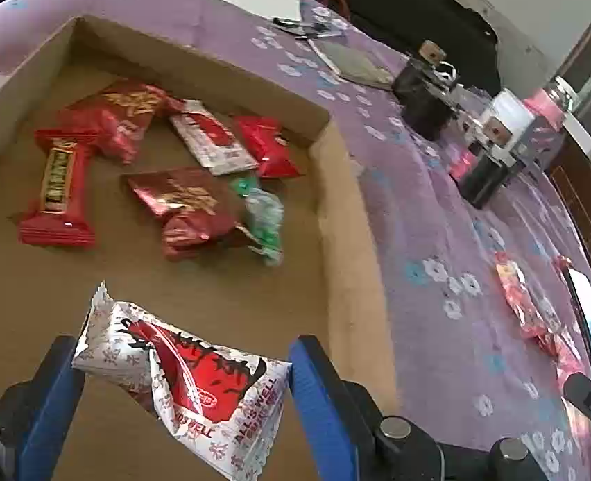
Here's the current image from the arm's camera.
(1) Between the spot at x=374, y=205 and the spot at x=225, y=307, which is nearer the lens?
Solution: The spot at x=225, y=307 sits closer.
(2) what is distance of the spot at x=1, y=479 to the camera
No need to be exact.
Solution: 5cm from the camera.
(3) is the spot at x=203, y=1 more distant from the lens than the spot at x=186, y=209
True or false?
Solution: True.
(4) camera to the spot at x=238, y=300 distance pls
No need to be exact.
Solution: Estimated at 21cm.
